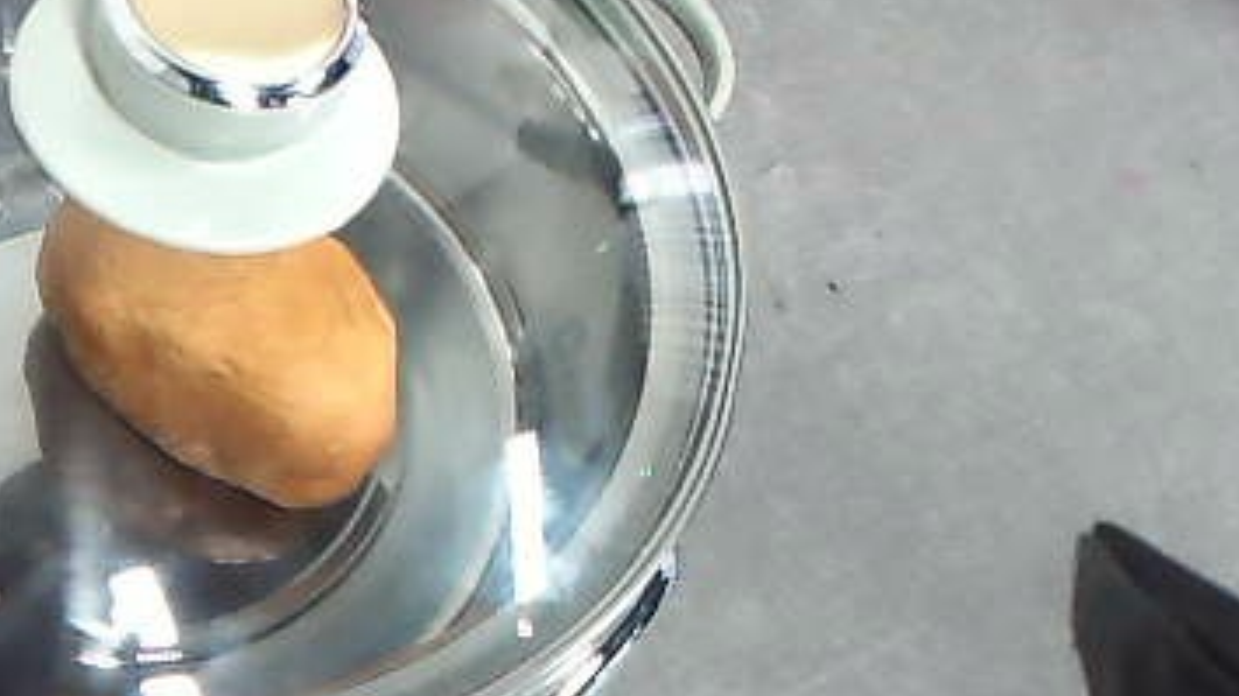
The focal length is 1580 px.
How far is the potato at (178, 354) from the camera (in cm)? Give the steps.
Physical size: about 7.6 cm
Opposite edges: (60, 338), (396, 385)
Size in pixels = sqrt((396 - 60)^2 + (385 - 338)^2) = 339 px
Depth = focal length * physical size / size in pixels = 1580 * 7.6 / 339 = 35.4 cm
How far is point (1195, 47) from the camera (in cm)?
71.0
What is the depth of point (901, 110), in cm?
62.0
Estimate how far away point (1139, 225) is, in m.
0.63
